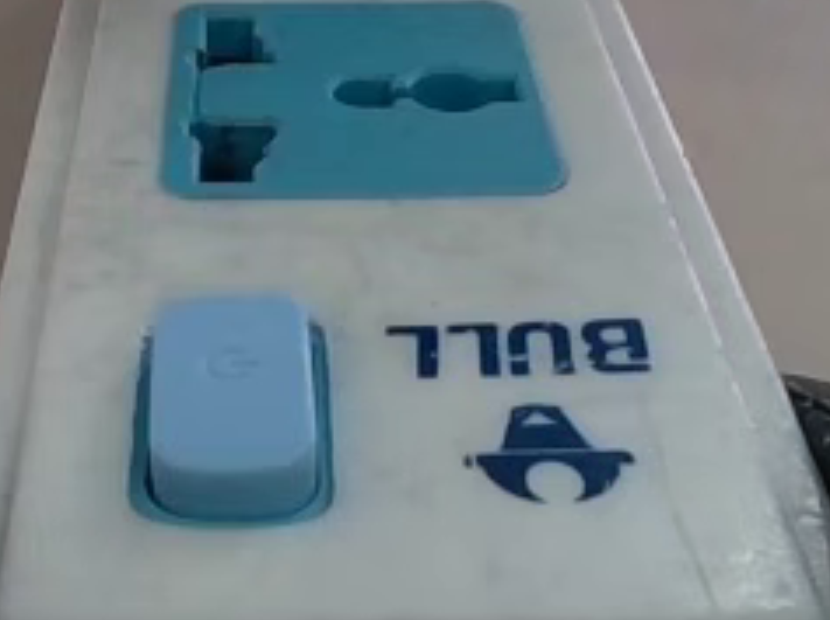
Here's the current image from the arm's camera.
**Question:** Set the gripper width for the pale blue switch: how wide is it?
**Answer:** 1.0 cm

